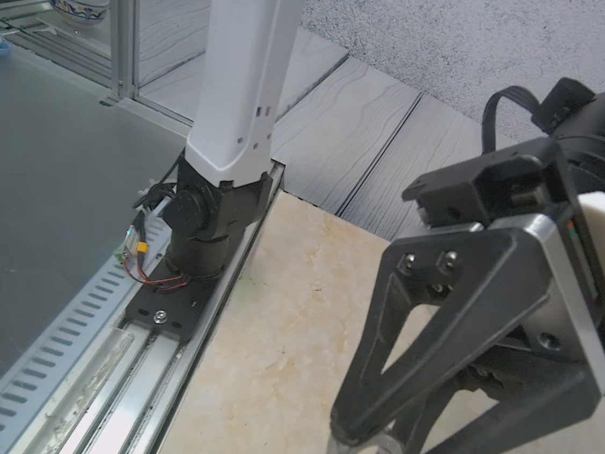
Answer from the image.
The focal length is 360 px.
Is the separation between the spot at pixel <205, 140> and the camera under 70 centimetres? Yep
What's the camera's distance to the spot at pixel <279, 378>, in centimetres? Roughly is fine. It's 38 centimetres away.
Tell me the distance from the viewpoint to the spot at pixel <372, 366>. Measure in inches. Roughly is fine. About 5 inches.
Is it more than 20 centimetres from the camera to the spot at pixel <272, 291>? Yep
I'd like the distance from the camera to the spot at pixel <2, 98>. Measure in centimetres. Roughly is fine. That's 54 centimetres.
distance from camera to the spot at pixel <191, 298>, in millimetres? 403 millimetres.
